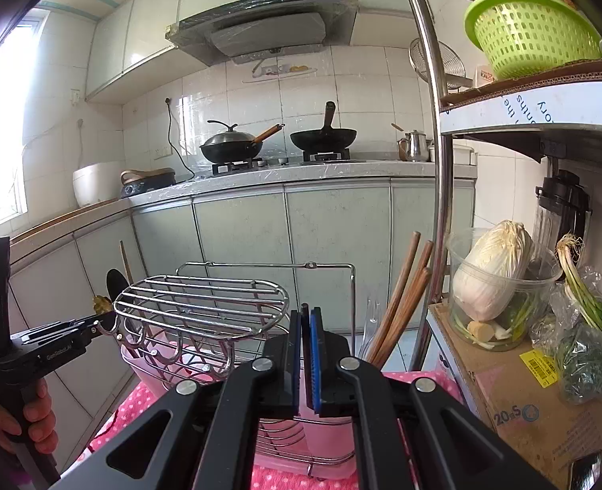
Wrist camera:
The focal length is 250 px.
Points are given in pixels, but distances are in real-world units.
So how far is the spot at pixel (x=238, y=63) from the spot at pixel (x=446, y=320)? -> The distance of the spot at pixel (x=238, y=63) from the spot at pixel (x=446, y=320) is about 166 centimeters.
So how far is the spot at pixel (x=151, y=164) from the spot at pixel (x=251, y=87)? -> The distance of the spot at pixel (x=151, y=164) from the spot at pixel (x=251, y=87) is about 88 centimeters.
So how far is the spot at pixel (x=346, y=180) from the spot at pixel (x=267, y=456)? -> The distance of the spot at pixel (x=346, y=180) from the spot at pixel (x=267, y=456) is about 84 centimeters.
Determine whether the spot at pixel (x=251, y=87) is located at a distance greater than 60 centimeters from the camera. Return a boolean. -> True
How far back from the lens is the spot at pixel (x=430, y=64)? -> The camera is separated from the spot at pixel (x=430, y=64) by 32 centimeters.
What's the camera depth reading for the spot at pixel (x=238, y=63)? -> Measured from the camera, the spot at pixel (x=238, y=63) is 120 centimeters away.
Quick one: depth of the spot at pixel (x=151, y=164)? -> Seen from the camera, the spot at pixel (x=151, y=164) lies at a depth of 147 centimeters.
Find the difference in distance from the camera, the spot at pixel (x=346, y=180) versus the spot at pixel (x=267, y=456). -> The difference in camera distance, the spot at pixel (x=346, y=180) minus the spot at pixel (x=267, y=456), is 66 centimeters.
